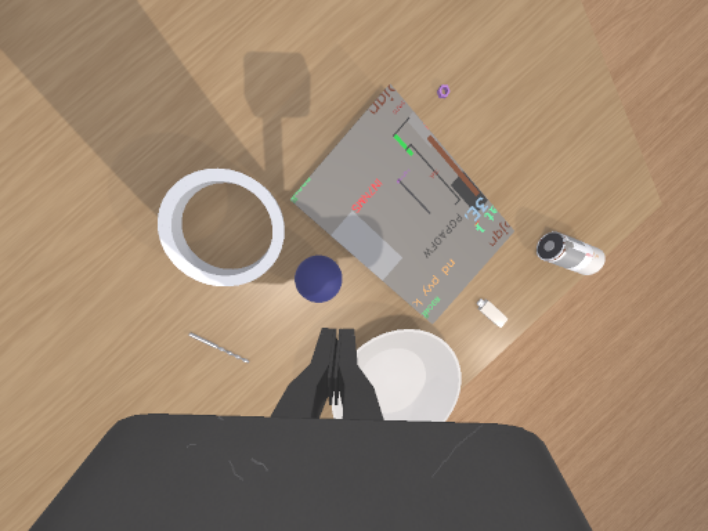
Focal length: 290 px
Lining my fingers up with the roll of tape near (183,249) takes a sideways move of 13.5 cm left.
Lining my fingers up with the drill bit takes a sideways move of 12.5 cm left.
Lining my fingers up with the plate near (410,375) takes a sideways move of 6.7 cm right.
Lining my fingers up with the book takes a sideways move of 4.9 cm right.
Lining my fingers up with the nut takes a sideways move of 8.8 cm right.
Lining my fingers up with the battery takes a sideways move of 23.0 cm right.
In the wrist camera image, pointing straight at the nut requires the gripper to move up.
